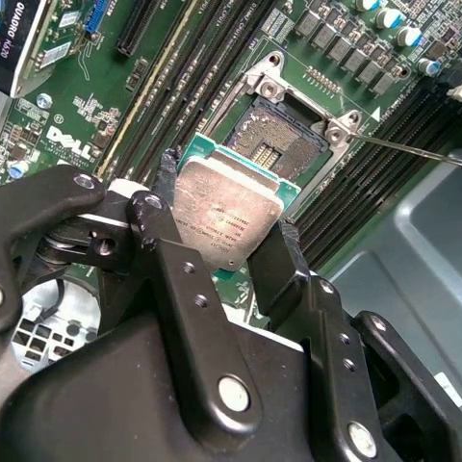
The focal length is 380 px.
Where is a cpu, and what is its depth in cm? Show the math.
Location: (229, 217)
Opposite edges: (176, 183), (266, 233)
Size in the image = sqrt((266 - 176)^2 + (233 - 183)^2) = 103 px
Real size ≈ 4.0 cm
Depth = focal length * real size / size in the image = 380 * 4.0 / 103 = 14.8 cm
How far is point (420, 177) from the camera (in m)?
0.232
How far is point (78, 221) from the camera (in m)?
0.104
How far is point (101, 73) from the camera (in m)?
0.199
